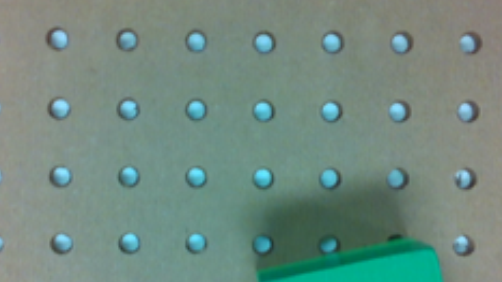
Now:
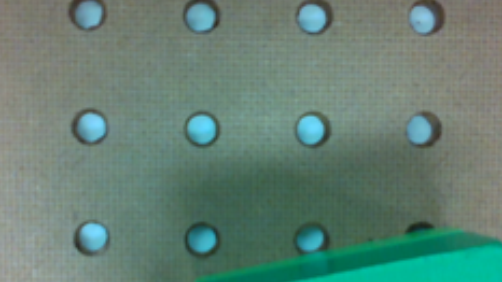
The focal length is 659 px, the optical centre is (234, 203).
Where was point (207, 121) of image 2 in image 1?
[266, 173]
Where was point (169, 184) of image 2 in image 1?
[243, 211]
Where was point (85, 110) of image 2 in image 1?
[193, 167]
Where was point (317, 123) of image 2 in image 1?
[333, 174]
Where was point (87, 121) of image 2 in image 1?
[194, 173]
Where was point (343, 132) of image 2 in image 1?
[349, 180]
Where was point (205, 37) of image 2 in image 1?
[266, 124]
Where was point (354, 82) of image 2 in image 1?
[355, 151]
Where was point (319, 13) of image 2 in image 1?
[334, 110]
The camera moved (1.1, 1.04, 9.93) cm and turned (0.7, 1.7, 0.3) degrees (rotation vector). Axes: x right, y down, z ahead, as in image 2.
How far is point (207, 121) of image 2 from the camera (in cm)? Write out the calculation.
Same point in image 1: (266, 173)
Lens distortion: small
Corrected for the turn = (266, 173) rotated by (-0.7, -1.7, -0.3) degrees = (246, 181)
Parallax in y = 181 - 121 = 60 px
Pixels from centre = 181 - 203 = -22 px
Depth = (focal length · move down - pixels from centre · move ahead) / parallax = (659 · 1.04 - (-22) · 9.93) / 60 = (685.36 - (-218.46)) / 60 = 903.82 / 60 = 15.1 cm
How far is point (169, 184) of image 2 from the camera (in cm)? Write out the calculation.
Same point in image 1: (243, 211)
Lens distortion: small
Corrected for the turn = (243, 211) rotated by (-0.7, -1.7, -0.3) degrees = (224, 219)
Parallax in x = 224 - 169 = 55 px
Pixels from centre = 224 - 234 = -10 px
Depth = (focal length · move right - pixels from centre · move ahead) / parallax = (659 · 1.1 - (-10) · 9.93) / 55 = (724.9 - (-99.3)) / 55 = 824.2 / 55 = 15.0 cm
